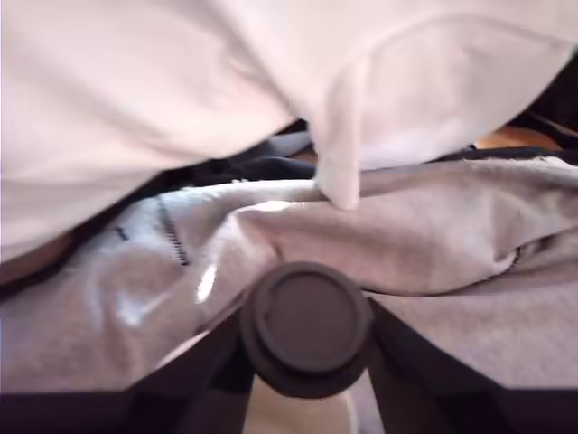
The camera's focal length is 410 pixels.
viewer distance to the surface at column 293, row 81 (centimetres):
21.3
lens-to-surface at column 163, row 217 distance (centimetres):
27.2
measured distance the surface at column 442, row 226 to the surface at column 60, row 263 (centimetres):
27.0
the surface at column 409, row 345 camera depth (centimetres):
9.6
